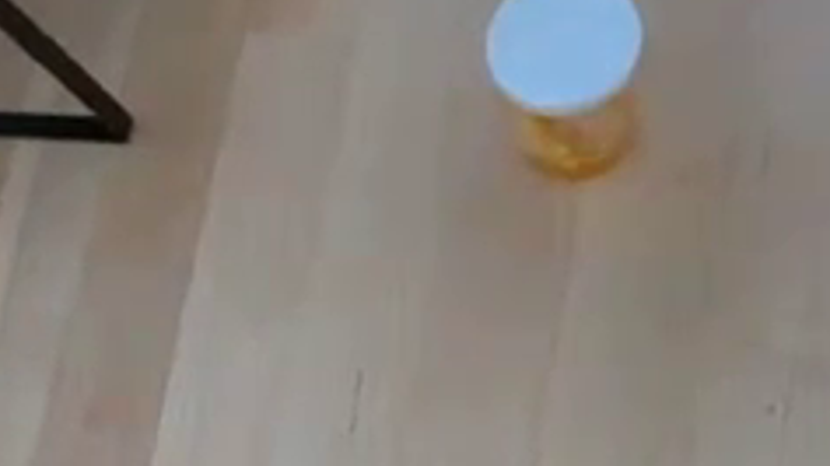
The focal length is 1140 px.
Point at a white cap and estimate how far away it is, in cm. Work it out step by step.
Location: (569, 19)
Opposite edges: (488, 42), (642, 42)
Span in pixels = 642 − 488 = 154 px
Real span ≈ 4.5 cm
Distance from the camera = focal length × real span ÷ span in pixels = 1140 × 4.5 ÷ 154 = 33.3 cm
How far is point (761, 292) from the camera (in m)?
0.37
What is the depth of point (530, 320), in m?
0.39
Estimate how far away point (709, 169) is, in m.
0.38
